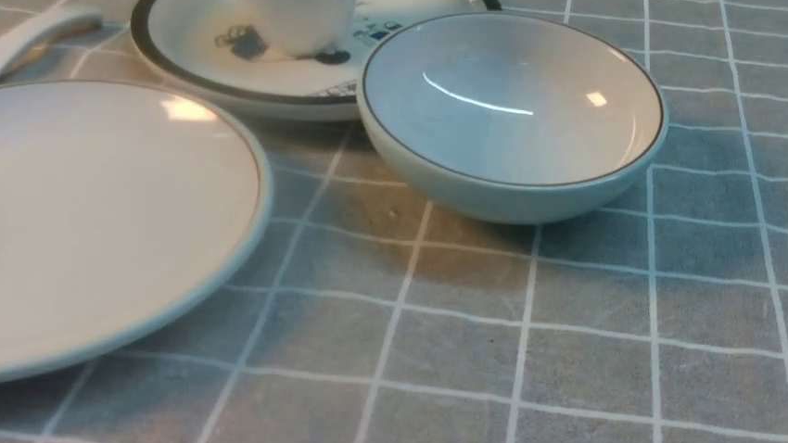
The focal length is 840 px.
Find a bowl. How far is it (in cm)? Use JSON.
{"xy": [515, 119], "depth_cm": 39.2}
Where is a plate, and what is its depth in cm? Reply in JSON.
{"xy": [91, 186], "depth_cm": 34.7}
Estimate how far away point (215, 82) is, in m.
0.395
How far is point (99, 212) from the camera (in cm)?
33.7
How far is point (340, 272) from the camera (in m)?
0.329
